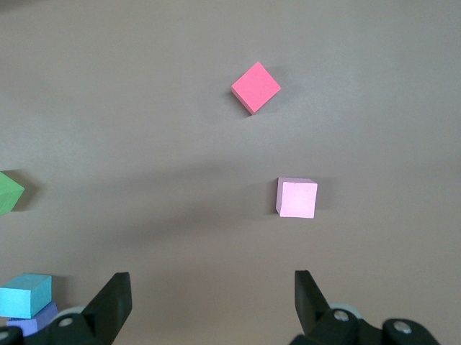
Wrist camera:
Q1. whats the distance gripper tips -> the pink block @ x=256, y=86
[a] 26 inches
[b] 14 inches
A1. [b] 14 inches

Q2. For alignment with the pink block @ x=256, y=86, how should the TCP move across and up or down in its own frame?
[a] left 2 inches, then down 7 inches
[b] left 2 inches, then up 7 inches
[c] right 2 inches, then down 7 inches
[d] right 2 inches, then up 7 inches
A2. [d] right 2 inches, then up 7 inches

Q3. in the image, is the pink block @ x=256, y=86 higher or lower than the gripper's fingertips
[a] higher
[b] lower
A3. [a] higher

